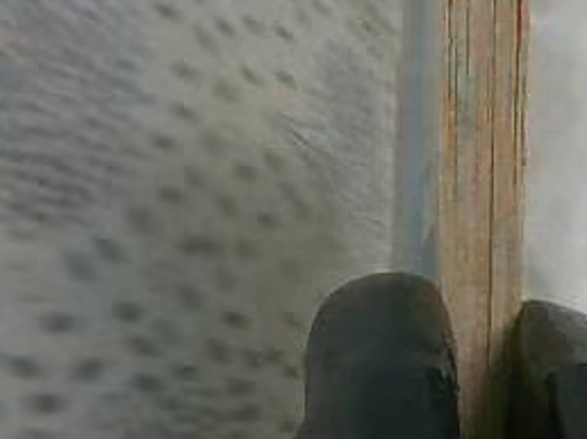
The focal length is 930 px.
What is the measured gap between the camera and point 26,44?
232mm

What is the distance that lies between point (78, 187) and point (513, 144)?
15.5 cm

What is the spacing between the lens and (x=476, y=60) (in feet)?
0.32

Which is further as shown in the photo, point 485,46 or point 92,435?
point 92,435

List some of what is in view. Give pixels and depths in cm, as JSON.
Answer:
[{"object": "book", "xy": [483, 71], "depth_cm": 9.8}]

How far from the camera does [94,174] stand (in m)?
0.24

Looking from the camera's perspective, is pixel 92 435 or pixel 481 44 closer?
pixel 481 44

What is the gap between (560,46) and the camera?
16.95 inches

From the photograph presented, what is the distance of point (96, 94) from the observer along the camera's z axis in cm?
24.6

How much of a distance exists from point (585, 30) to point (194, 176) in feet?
0.79

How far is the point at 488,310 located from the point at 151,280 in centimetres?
16.1

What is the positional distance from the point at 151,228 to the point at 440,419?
0.19 metres

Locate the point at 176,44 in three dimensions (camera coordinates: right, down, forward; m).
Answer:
(-0.033, -0.050, 0.275)

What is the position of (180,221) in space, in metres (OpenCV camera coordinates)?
(-0.030, 0.001, 0.258)

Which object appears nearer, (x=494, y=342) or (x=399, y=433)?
(x=399, y=433)

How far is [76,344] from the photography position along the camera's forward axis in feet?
0.72

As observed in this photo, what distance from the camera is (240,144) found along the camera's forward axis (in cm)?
28.6

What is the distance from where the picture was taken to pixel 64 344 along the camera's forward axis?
0.715 ft
